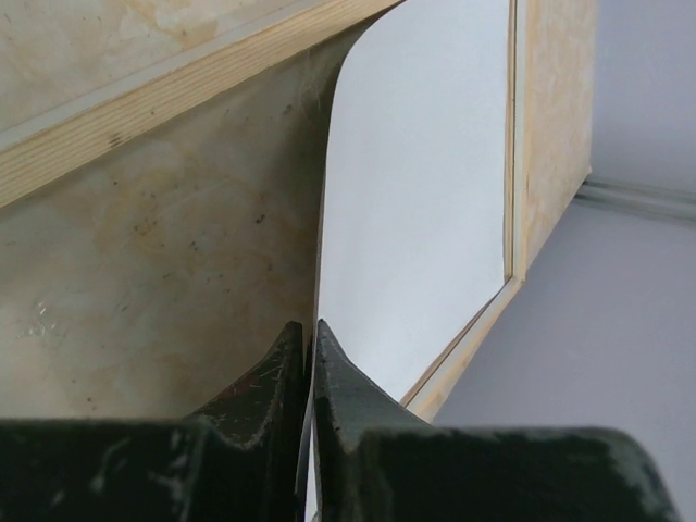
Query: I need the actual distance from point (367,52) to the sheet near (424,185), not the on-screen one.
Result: About 110 mm.
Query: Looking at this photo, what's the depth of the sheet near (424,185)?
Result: About 337 mm.
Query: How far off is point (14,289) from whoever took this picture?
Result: About 163 mm.
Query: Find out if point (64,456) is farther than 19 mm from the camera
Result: Yes.
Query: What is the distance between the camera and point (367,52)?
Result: About 254 mm.
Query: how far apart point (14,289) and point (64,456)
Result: About 167 mm.
